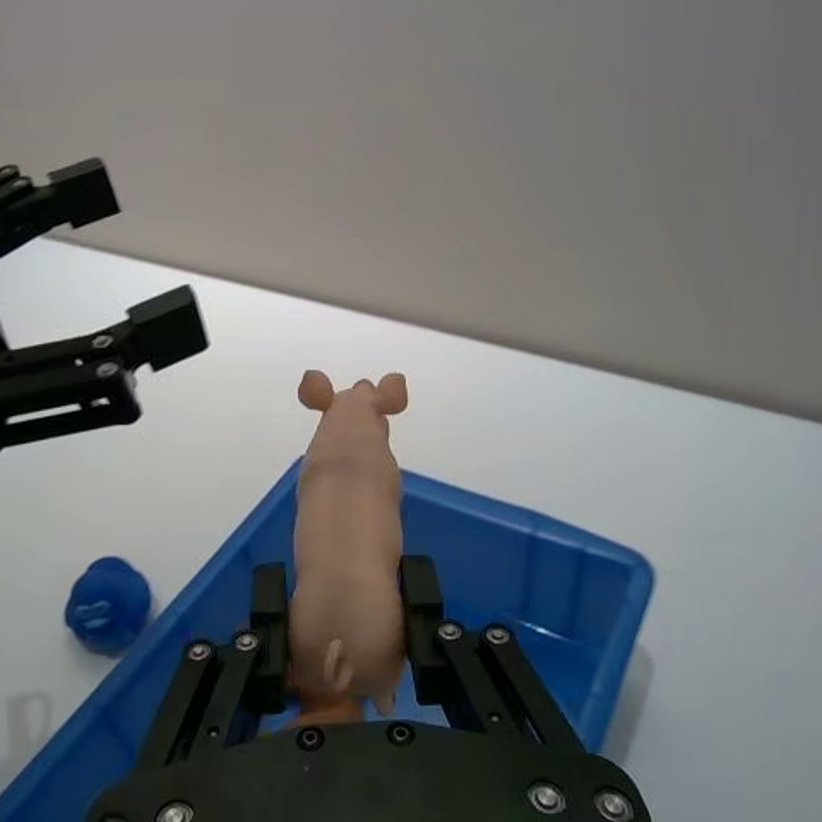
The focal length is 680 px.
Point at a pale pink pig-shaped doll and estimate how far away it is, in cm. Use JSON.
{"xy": [348, 651], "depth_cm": 15.4}
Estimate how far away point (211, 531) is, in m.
0.43
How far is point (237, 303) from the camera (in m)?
0.64
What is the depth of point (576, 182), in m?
0.45
